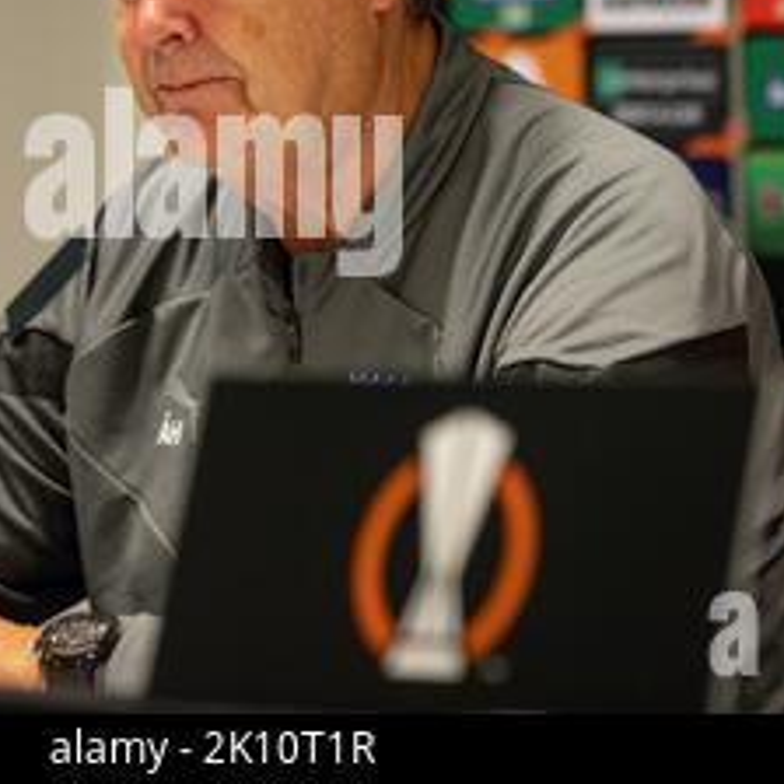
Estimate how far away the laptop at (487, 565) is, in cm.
331.3
